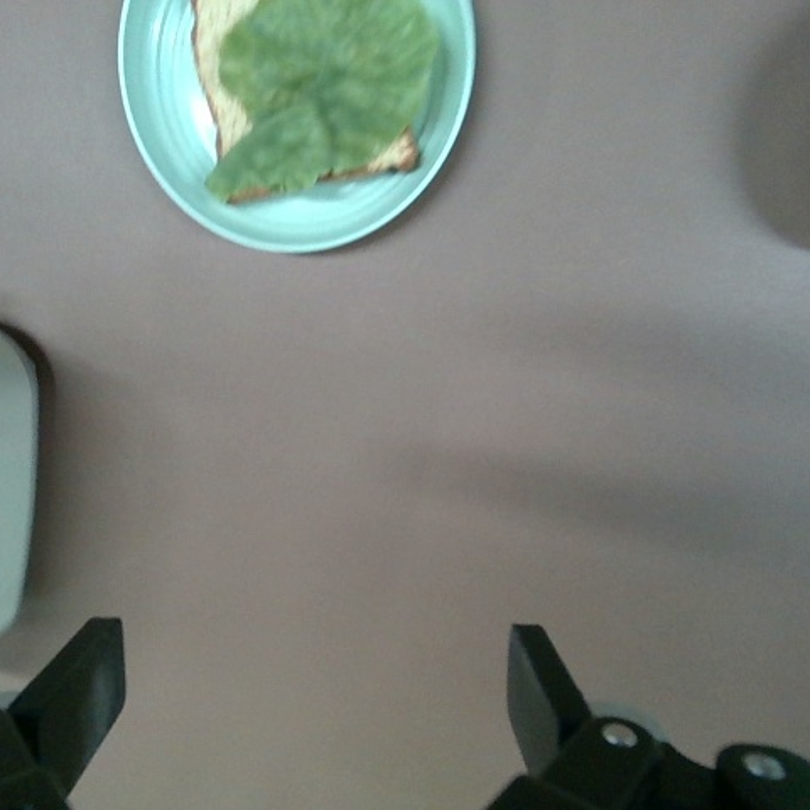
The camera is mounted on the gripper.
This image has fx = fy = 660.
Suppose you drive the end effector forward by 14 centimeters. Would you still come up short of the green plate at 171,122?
Yes.
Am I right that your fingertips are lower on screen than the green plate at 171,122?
Yes.
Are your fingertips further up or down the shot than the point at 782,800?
The fingertips are further up in the shot.
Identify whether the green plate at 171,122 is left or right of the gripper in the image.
I'd say left.
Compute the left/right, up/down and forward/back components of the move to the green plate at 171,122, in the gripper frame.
It's 10.1 centimeters left, 21.5 centimeters up and 24.3 centimeters forward in the gripper's frame.
